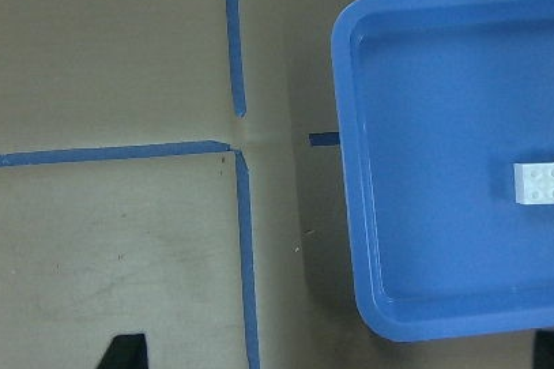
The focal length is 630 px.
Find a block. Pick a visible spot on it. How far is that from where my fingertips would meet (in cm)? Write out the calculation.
Where the fingertips would meet: pixel (343, 339), depth: about 16.0 cm
Block: pixel (538, 181), depth: about 49.3 cm
Forward = object depth - fingertip depth = 49.3 - 16.0 = 33.3 cm
Right of the fingertips: about 17.8 cm
Down from the fingertips: about -0.4 cm
Distance = sqrt(forward^2 + right^2 + down^2) = sqrt(33.3^2 + 17.8^2 + (-0.4)^2) = 37.8 cm
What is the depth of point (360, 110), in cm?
51.0
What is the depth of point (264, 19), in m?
0.515
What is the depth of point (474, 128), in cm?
51.4
